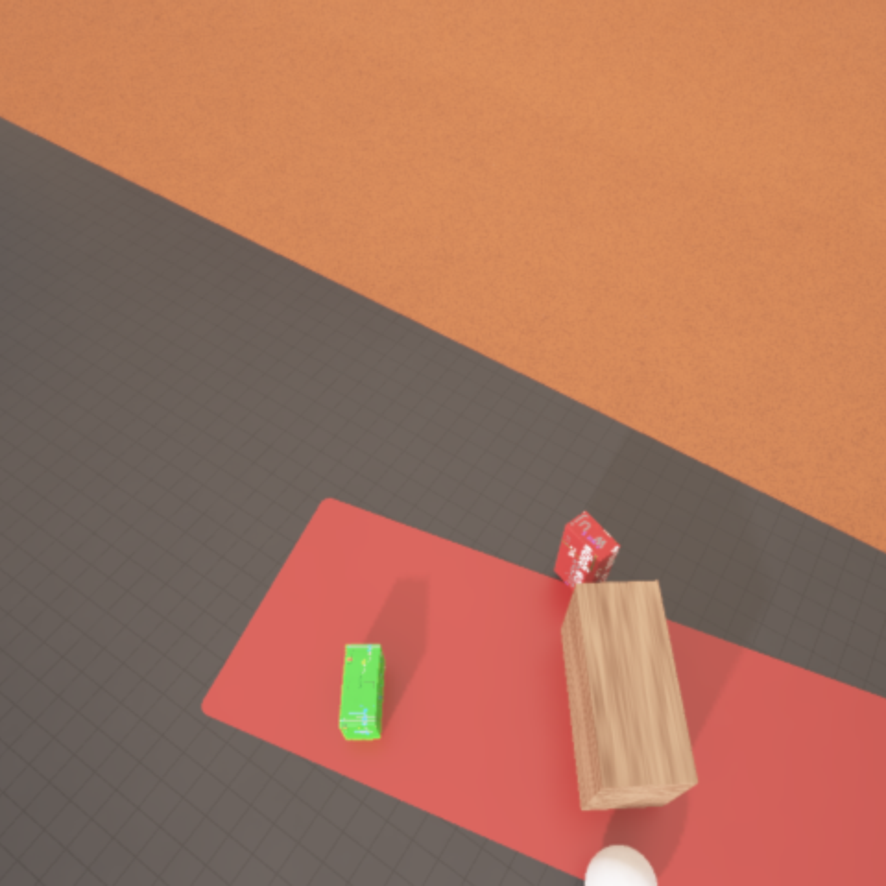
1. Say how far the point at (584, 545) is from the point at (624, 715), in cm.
16
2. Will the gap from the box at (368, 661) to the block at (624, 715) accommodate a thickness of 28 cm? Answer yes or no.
No.
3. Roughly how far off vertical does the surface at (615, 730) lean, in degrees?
90
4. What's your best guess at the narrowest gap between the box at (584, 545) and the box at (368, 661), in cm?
20
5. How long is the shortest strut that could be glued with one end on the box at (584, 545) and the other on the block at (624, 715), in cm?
3
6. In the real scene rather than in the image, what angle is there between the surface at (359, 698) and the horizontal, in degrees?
0
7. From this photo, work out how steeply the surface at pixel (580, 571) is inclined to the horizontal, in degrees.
90
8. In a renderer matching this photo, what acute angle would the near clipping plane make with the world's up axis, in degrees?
55
